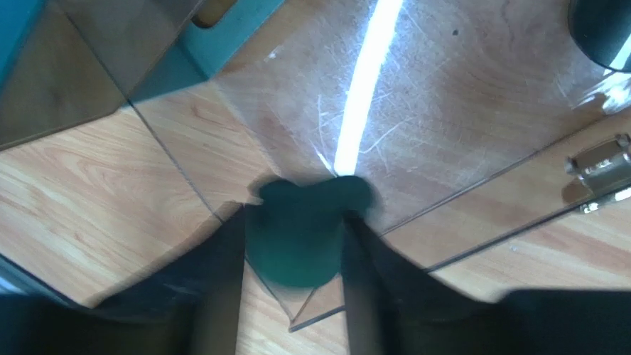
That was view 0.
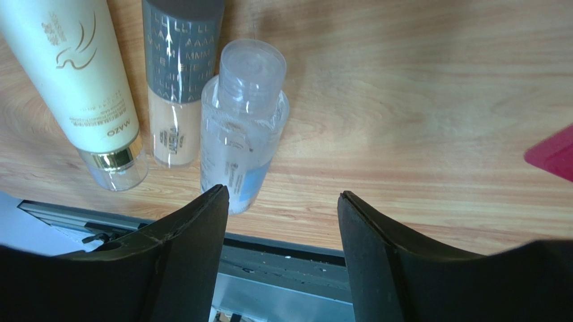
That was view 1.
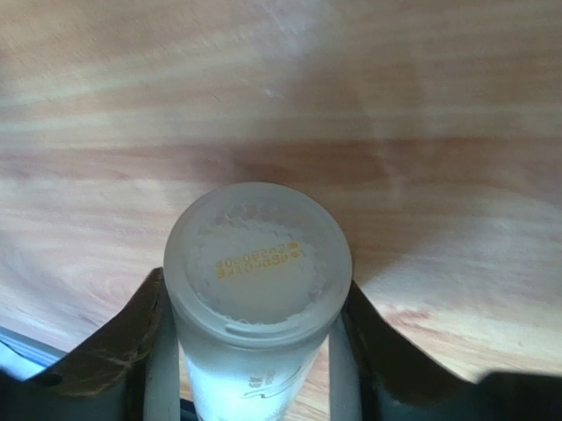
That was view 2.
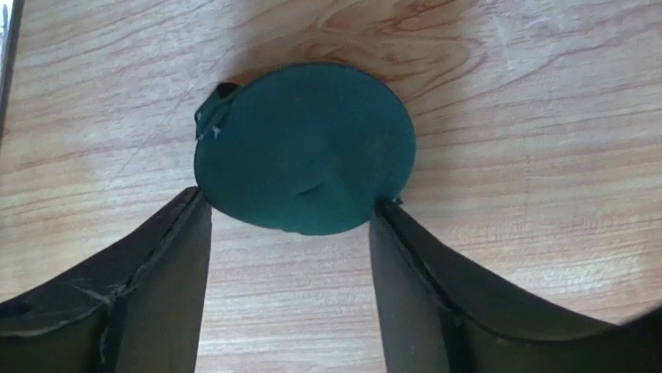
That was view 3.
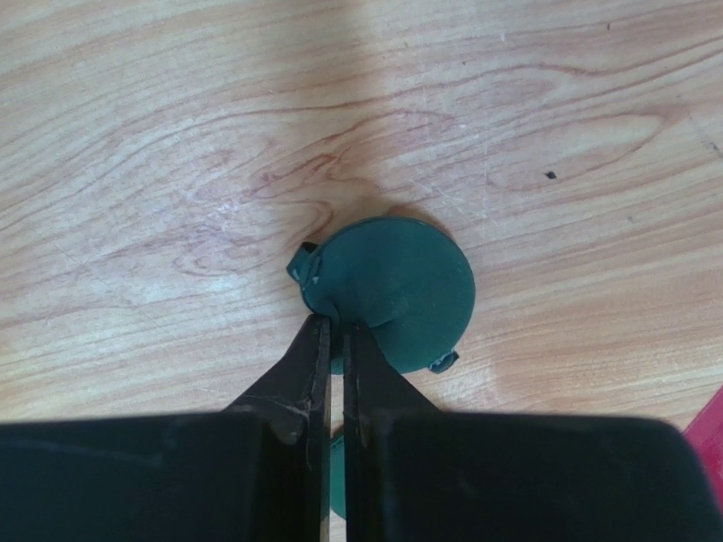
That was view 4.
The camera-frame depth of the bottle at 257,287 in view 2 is 10.6 cm.
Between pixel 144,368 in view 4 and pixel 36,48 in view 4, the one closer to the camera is pixel 36,48 in view 4.
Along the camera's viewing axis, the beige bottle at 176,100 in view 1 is 14.1 cm out.
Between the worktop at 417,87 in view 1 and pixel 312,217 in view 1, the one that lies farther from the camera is pixel 312,217 in view 1.
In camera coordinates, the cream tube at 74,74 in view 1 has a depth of 13.3 cm.
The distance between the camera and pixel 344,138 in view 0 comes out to 27.3 cm.
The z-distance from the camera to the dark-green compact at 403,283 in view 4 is 14.1 cm.
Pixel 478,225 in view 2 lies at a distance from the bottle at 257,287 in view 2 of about 5.0 cm.
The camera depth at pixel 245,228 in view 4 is 13.7 cm.
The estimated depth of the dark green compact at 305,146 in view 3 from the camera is 13.3 cm.
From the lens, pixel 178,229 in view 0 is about 36.4 cm away.
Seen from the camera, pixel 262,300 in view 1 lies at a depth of 54.9 cm.
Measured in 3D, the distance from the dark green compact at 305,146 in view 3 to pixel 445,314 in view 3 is 6.4 cm.
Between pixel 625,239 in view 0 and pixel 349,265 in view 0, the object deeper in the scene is pixel 625,239 in view 0.
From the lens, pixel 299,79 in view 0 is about 27.1 cm away.
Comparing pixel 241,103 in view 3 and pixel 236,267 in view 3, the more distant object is pixel 236,267 in view 3.
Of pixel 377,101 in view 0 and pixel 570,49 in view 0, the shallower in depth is pixel 570,49 in view 0.
